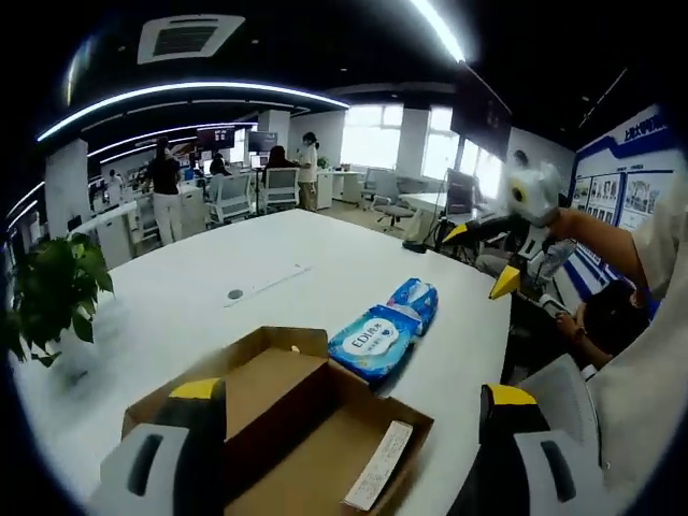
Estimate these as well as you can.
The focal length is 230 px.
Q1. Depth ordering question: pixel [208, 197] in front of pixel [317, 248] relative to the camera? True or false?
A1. False

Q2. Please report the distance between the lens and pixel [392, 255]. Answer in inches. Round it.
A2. 32 inches

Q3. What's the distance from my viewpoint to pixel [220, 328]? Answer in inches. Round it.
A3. 16 inches

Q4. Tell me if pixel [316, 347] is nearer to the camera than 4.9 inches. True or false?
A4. False

